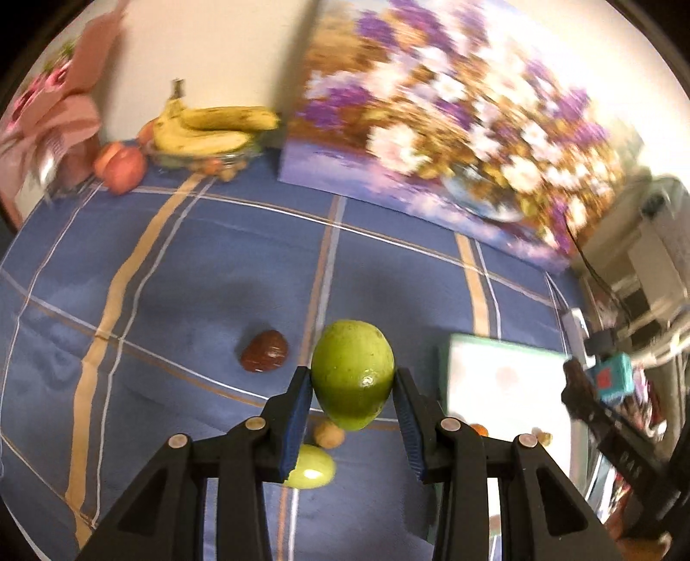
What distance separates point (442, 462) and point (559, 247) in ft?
1.720

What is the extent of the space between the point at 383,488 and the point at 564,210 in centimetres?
49.9

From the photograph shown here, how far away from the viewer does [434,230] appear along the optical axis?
0.382 m

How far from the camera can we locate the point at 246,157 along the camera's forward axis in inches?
12.67

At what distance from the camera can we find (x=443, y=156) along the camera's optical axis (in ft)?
1.008

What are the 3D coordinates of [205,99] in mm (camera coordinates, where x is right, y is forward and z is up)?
(-233, 287, 332)

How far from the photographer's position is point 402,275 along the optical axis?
316mm

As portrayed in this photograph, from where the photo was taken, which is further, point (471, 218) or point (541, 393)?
point (471, 218)

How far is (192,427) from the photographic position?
0.598 ft

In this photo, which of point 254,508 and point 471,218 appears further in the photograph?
point 471,218

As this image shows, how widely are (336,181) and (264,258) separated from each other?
161mm

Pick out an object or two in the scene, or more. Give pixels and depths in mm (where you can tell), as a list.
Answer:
- red apple (120, 166)
- wrinkled reddish-brown fruit (265, 356): 212 mm
- blue checked tablecloth (194, 267): 251 mm
- small tan round fruit (328, 435): 197 mm
- smooth green oval fruit (353, 373): 102 mm

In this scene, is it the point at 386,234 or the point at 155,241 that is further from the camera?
the point at 386,234

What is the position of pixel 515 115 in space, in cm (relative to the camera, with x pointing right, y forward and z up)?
(22.8, 24.0, 25.8)

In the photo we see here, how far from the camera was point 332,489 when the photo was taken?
190 millimetres

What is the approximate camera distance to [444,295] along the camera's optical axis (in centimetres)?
31.7

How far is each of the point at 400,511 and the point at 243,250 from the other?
0.318 meters

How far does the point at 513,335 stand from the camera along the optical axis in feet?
1.046
